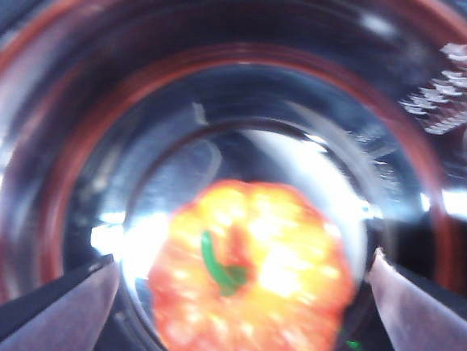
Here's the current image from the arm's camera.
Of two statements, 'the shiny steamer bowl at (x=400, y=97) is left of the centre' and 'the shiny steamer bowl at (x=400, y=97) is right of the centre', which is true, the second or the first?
the second
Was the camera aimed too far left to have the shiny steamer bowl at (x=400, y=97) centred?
yes
